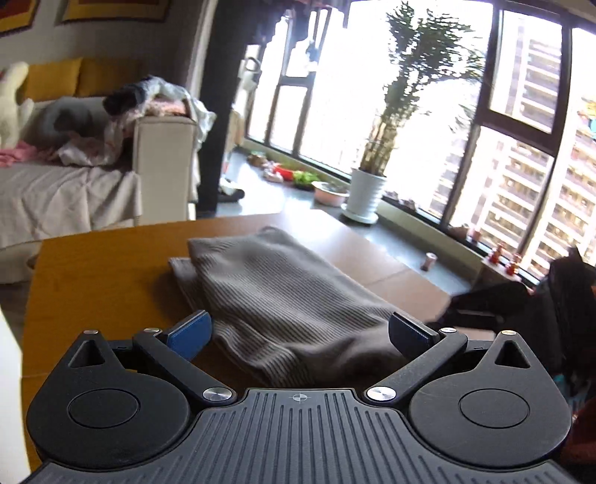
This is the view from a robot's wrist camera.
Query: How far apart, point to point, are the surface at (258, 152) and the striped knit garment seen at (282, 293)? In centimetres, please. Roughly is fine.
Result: 353 cm.
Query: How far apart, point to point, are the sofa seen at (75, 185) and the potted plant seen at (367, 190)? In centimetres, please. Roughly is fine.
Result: 187 cm.
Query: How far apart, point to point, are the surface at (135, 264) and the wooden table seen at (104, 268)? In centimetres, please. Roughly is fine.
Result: 4 cm.
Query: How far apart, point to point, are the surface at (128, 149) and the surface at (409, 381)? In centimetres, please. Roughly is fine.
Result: 111 cm.
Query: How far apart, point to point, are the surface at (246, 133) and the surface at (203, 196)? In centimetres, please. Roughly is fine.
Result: 281 cm.
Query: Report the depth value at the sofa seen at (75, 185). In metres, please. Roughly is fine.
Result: 0.71 m.
